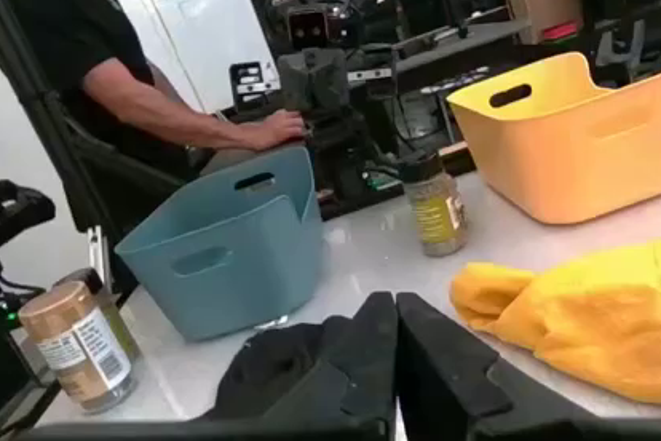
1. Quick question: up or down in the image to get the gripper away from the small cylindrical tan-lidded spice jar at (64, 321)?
Up
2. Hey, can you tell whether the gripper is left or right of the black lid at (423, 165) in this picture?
Left
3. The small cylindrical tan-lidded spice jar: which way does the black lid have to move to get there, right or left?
Left
